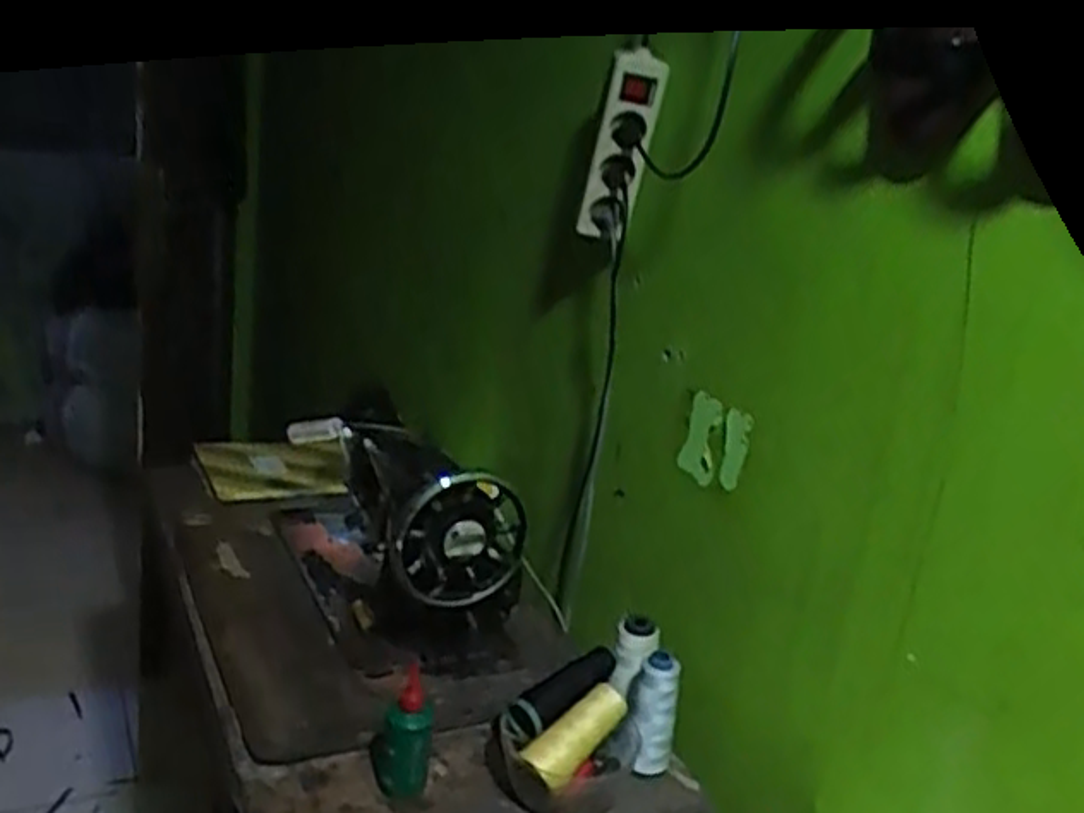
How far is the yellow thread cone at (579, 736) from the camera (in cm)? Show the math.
Opposite edges: (537, 773), (623, 696)
Actual size ≈ 10.1 cm
Size in the image = sqrt((623 - 537)^2 + (773 - 696)^2) = 115 px
Focal length ≈ 1000 px
Depth = focal length * actual size / size in the image = 1000 * 10.1 / 115 = 87.8 cm
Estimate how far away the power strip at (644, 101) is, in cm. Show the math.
Opposite edges: (644, 46), (600, 239)
Actual size ≈ 19.1 cm
Size in the image = sqrt((644 - 600)^2 + (239 - 46)^2) = 198 px
Depth = focal length * actual size / size in the image = 1000 * 19.1 / 198 = 96.5 cm
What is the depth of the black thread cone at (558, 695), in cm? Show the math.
Opposite edges: (507, 731), (610, 650)
Actual size ≈ 11.9 cm
Size in the image = sqrt((610 - 507)^2 + (731 - 650)^2) = 131 px
Depth = focal length * actual size / size in the image = 1000 * 11.9 / 131 = 90.8 cm
